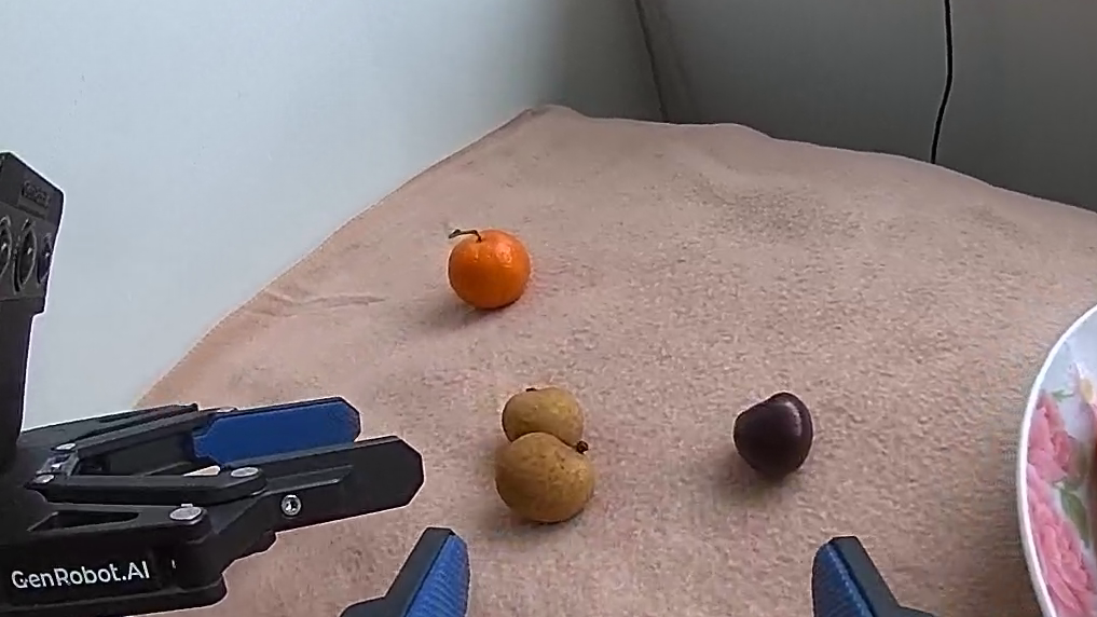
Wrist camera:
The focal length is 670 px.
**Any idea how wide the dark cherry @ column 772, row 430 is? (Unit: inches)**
Looks like 1 inch.

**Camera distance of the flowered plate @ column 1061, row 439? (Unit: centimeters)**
About 15 centimeters.

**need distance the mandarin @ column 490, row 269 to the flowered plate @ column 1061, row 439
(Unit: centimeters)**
Looks like 23 centimeters.

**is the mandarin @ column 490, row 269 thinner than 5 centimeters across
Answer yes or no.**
yes

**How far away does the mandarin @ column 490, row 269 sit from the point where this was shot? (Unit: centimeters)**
The mandarin @ column 490, row 269 sits about 28 centimeters away.

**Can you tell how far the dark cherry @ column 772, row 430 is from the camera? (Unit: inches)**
Estimated at 7 inches.

